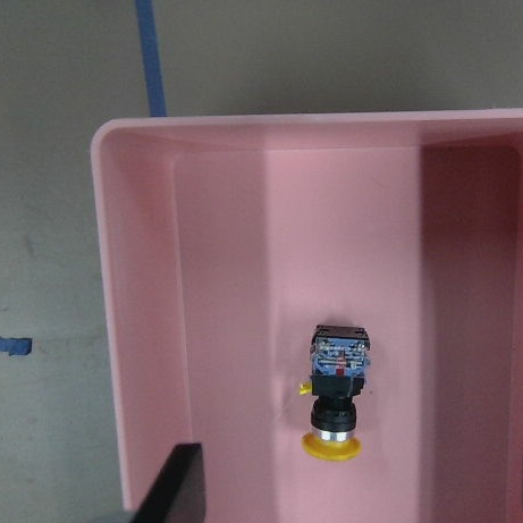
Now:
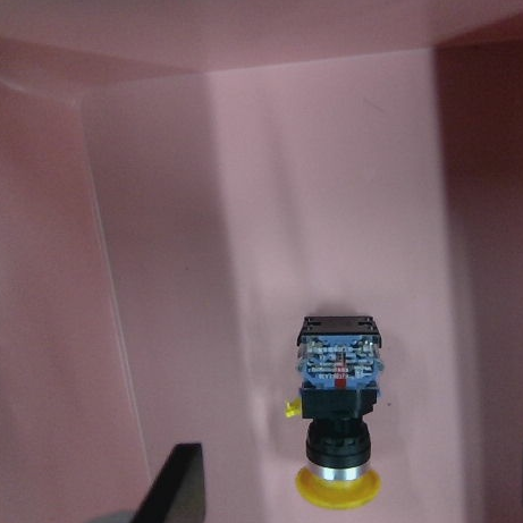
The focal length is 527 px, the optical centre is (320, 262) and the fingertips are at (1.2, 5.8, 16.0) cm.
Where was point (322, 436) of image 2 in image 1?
[323, 409]
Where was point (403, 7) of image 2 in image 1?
[402, 123]
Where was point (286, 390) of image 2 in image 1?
[299, 377]
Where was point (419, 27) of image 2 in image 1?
[411, 134]
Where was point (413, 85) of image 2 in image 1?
[405, 170]
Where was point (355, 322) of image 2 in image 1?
[353, 331]
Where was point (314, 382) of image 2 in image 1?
[322, 370]
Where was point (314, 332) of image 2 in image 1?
[325, 336]
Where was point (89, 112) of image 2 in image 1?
[179, 170]
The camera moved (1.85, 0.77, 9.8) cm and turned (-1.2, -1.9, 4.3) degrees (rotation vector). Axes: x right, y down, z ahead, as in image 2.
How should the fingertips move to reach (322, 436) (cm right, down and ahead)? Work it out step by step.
In image 1: (323, 409)
Lens distortion: small
Without the rotation = (323, 409) rotated by (1.2, 1.9, -4.3) degrees = (351, 396)
Parallax in y = 396 - 436 = -40 px
Pixels from centre = 396 - 262 = 134 px
Depth = (focal length * move down - pixels from centre * move ahead) / parallax = (527 * 0.77 - 134 * 9.8) / (-40) = (405.79 - 1313.2) / (-40) = -907.41 / (-40) = 22.7 cm
Right of the camera = (x - centre x) * depth / focal length = (322 - 320) * 22.7 / 527 = 0.1 cm
Down from the camera = (y - centre y) * depth / focal length = (436 - 262) * 22.7 / 527 = 7.5 cm
From the fingertips = (right, down, depth) - fingertips = (0.1, 7.5, 22.7) - (1.2, 5.8, 16.0) = (-1.1, 1.7, 6.7) cm
Would the fingertips close on that exact spot? no
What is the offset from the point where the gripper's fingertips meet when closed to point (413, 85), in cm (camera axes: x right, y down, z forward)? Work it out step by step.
In image 1: (405, 170)
Lens distortion: small
Without the rotation = (405, 170) rotated by (1.2, 1.9, -4.3) degrees = (416, 151)
Parallax in y = 151 - 85 = 66 px
Pixels from centre = 151 - 262 = -111 px
Depth = (focal length * move down - pixels from centre * move ahead) / parallax = (527 * 0.77 - (-111) * 9.8) / 66 = (405.79 - (-1087.8)) / 66 = 1493.59 / 66 = 22.6 cm
Right of the camera = (x - centre x) * depth / focal length = (413 - 320) * 22.6 / 527 = 4.0 cm
Down from the camera = (y - centre y) * depth / focal length = (85 - 262) * 22.6 / 527 = -7.6 cm
From the fingertips = (right, down, depth) - fingertips = (4.0, -7.6, 22.6) - (1.2, 5.8, 16.0) = (2.8, -13.4, 6.6) cm
Would the fingertips close on that exact spot? no
